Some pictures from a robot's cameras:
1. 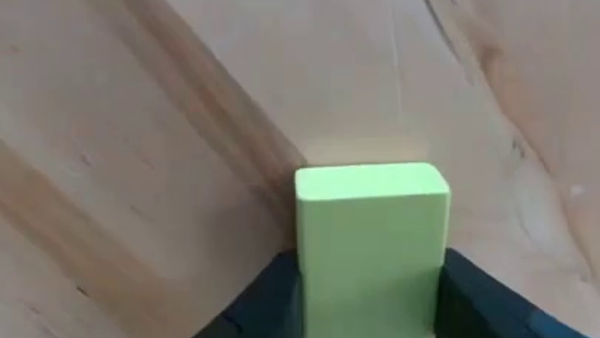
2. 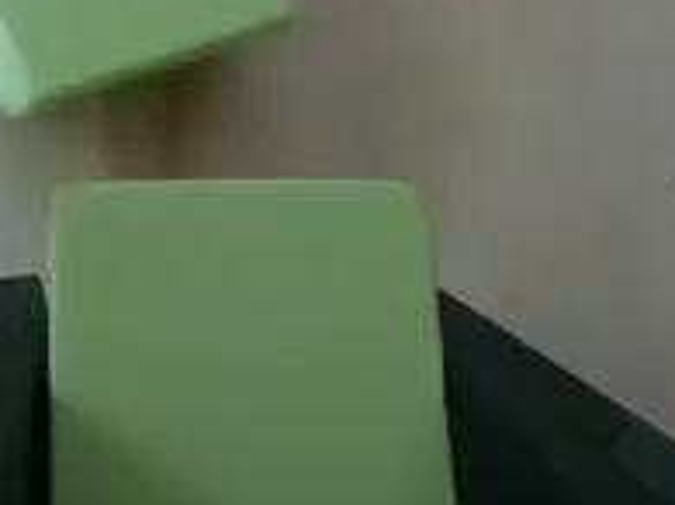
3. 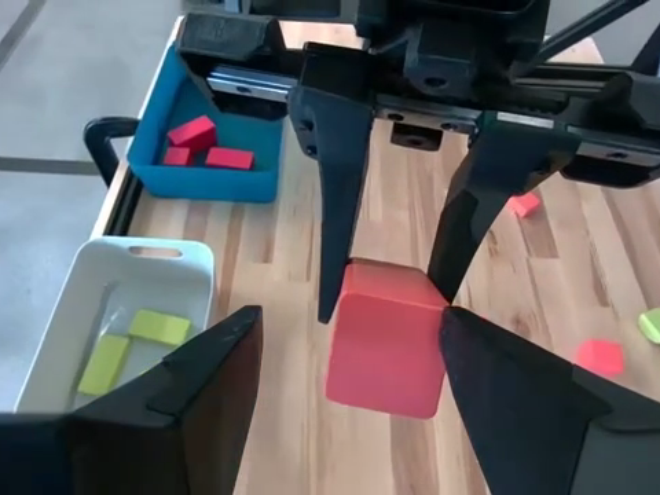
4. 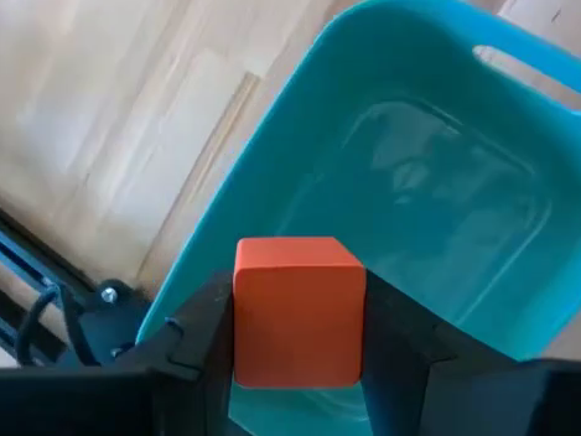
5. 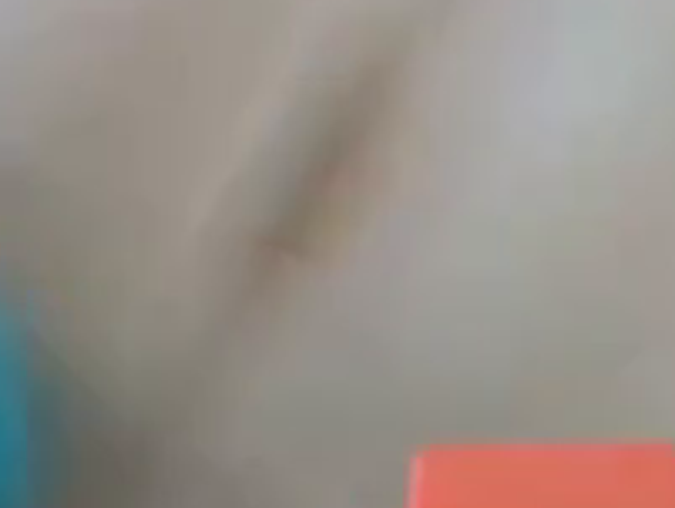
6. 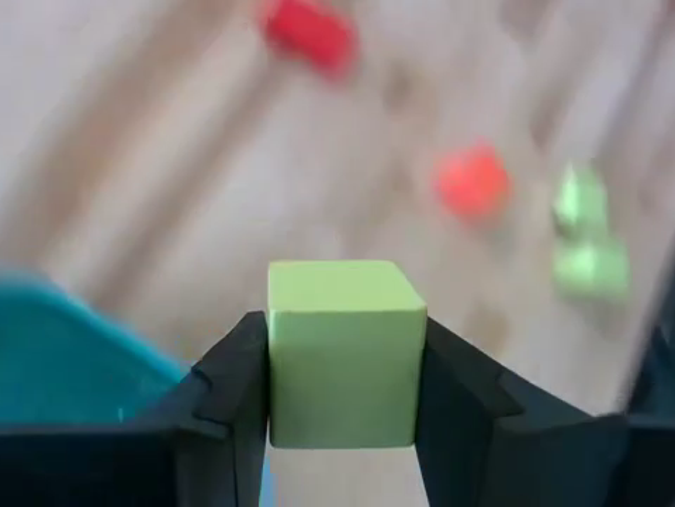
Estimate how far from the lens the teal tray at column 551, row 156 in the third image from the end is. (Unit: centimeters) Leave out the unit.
19.9
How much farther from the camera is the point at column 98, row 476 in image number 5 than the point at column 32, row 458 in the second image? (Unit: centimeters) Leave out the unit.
14.3
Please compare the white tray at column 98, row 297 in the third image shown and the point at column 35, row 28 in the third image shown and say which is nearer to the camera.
white tray at column 98, row 297 in the third image shown
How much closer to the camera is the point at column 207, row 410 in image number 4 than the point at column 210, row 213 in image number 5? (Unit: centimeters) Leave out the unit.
16.3
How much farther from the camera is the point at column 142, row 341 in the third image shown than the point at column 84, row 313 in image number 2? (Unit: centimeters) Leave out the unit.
38.5
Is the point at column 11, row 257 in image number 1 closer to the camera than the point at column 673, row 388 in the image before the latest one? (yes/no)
yes
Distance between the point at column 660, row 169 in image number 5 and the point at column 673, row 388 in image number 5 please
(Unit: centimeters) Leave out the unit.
4.6
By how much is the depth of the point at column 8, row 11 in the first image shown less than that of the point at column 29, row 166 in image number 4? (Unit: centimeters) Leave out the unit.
18.0
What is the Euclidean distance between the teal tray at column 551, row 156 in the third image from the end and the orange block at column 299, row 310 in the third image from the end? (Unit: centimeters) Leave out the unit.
17.2
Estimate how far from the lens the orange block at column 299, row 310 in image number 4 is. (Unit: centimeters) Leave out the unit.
8.8
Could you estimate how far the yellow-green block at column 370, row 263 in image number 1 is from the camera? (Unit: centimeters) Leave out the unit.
9.2
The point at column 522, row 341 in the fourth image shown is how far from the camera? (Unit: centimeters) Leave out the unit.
20.1
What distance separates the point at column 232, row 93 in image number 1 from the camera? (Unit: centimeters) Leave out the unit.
9.4
